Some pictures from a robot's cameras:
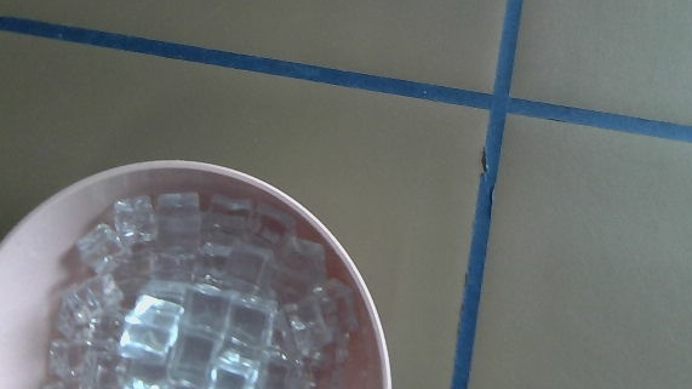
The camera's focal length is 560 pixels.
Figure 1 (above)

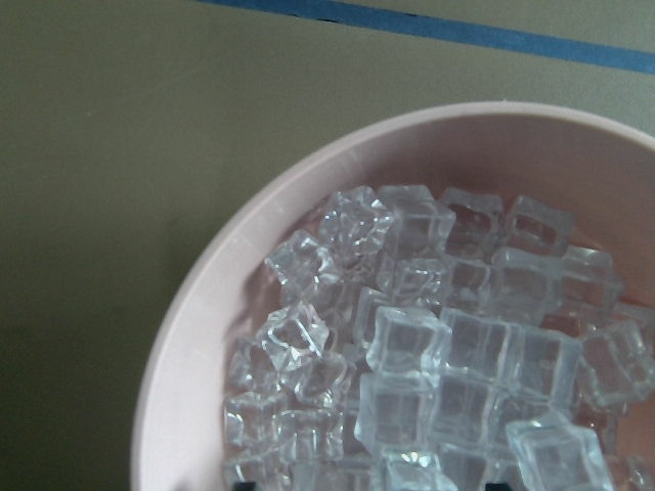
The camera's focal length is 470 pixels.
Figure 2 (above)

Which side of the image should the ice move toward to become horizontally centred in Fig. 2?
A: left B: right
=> A
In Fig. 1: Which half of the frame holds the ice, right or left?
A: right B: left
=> B
